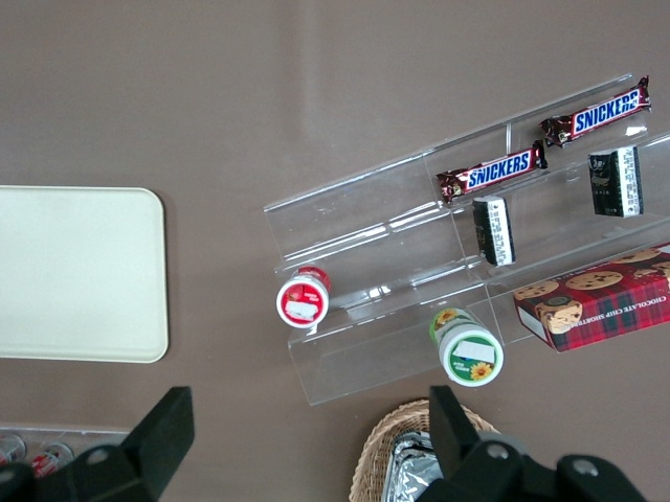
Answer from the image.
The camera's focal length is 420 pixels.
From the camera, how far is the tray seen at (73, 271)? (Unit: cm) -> approx. 61.5 centimeters
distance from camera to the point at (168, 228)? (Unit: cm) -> approx. 59.3 centimeters
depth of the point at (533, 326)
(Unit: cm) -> approx. 39.6 centimeters
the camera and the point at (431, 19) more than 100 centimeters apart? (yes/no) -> no
